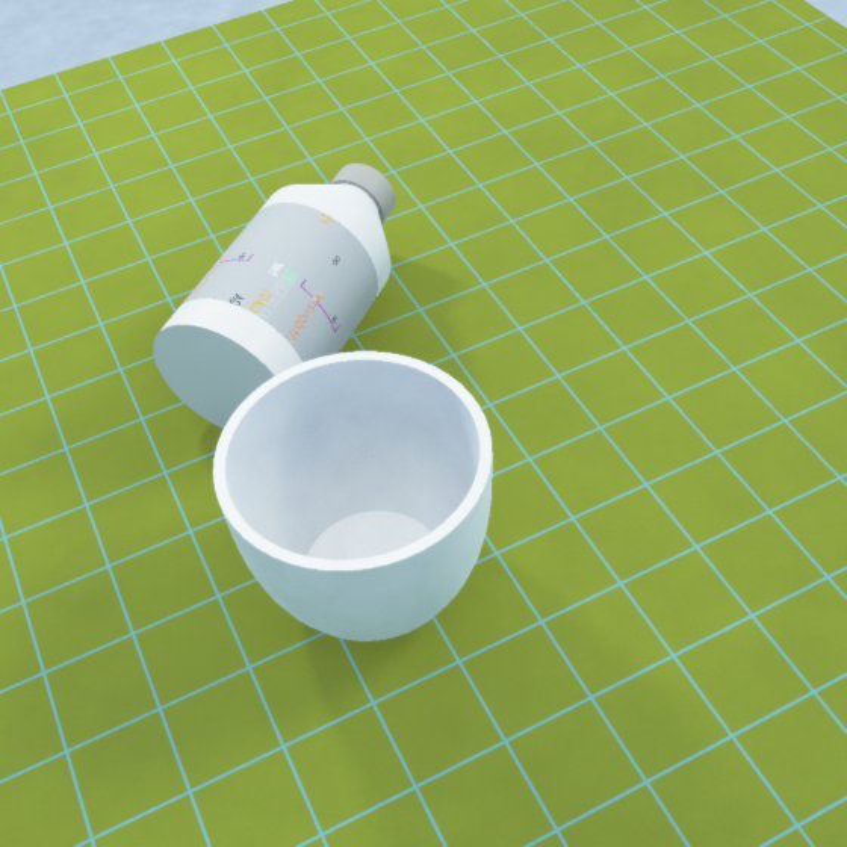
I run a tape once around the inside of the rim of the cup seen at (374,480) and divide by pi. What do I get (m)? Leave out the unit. 0.082
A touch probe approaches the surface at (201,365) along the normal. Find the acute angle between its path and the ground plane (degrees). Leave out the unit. 0
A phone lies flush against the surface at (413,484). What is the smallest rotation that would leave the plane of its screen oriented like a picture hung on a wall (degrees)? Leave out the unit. 23
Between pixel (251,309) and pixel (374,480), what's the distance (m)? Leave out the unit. 0.080
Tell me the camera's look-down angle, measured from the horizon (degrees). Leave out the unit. 50
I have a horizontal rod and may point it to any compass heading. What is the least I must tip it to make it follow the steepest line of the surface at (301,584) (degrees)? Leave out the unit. 88
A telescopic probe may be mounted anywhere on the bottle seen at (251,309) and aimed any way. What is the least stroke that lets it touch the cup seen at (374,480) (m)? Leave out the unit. 0.023
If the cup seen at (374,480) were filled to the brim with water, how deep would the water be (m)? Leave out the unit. 0.069
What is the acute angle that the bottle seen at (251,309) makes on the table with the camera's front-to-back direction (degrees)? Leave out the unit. 29
